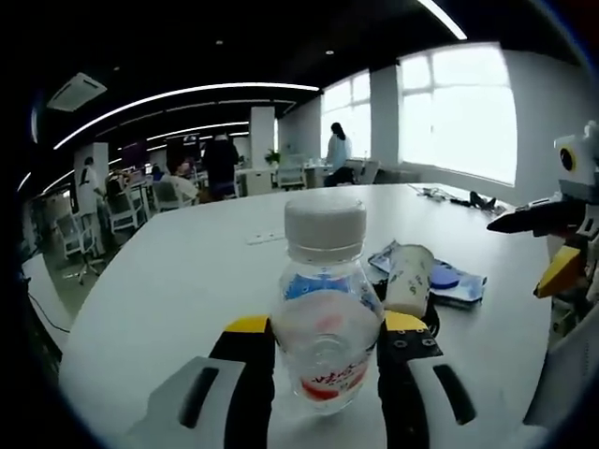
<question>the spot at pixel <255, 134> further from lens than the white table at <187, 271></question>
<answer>Yes.</answer>
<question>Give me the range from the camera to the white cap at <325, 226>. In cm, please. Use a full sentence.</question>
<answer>In camera coordinates, the white cap at <325, 226> has a depth of 7.0 cm.</answer>
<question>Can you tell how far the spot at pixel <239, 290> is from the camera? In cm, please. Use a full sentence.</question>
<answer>Along the camera's viewing axis, the spot at pixel <239, 290> is 28.9 cm out.</answer>
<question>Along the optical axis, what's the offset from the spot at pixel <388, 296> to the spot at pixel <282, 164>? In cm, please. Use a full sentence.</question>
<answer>With the spot at pixel <388, 296> set to zero depth, the spot at pixel <282, 164> sits at 285.9 cm.</answer>
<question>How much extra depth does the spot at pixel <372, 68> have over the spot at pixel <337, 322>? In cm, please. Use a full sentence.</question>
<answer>The spot at pixel <372, 68> is farther from the camera than the spot at pixel <337, 322> by 239.5 cm.</answer>
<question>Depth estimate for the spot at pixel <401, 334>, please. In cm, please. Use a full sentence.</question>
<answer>Seen from the camera, the spot at pixel <401, 334> lies at a depth of 7.7 cm.</answer>
